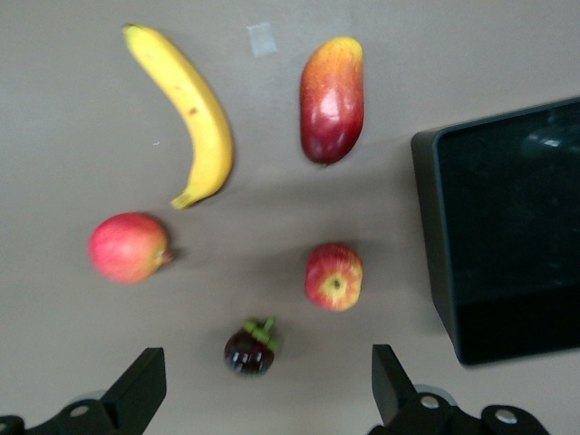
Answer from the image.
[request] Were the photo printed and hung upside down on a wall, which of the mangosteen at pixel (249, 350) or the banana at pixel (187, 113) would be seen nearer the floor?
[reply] The banana.
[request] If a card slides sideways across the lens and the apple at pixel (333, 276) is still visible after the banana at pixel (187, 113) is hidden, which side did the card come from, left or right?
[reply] Left.
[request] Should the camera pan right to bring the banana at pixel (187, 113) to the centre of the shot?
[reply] No.
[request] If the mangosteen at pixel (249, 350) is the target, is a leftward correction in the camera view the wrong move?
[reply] No.
